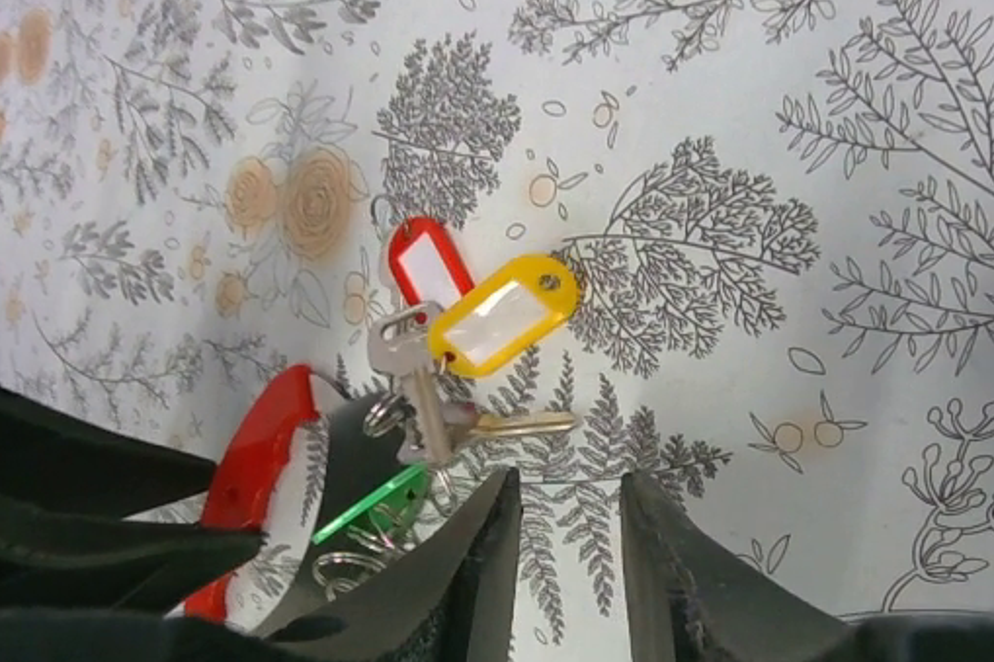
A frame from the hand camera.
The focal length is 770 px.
From the image, the width of the yellow tag at 526,299 is estimated at 0.8 inches.
The distance between the lens and the red tag at 426,266 is 9.0 inches.
